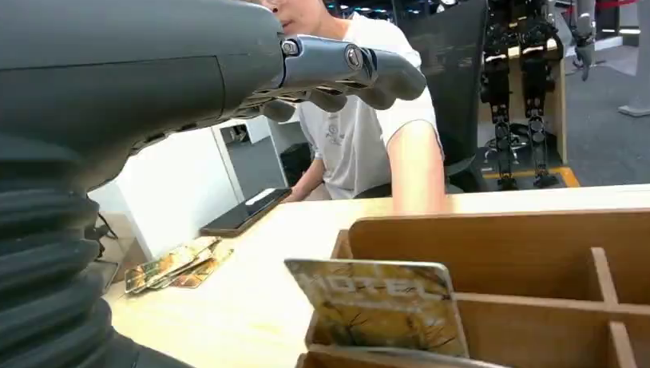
Please report the distance between the lens and the spot at 160,219.
Answer:
50 cm, roughly.
Which is farther from the spot the photo was taken from, the spot at 528,28 or the spot at 165,282?
Answer:
Farther: the spot at 528,28
What distance separates the spot at 145,195 from the camera?
Answer:
49 cm, roughly.
What's the range from the camera to the spot at 588,23?
Answer:
152 cm, roughly.
If I'm looking through this camera, how far away is the spot at 523,41?
Answer:
About 164 cm from the camera.
How far back from the lens is the spot at 586,45?
Answer:
161 cm, roughly.
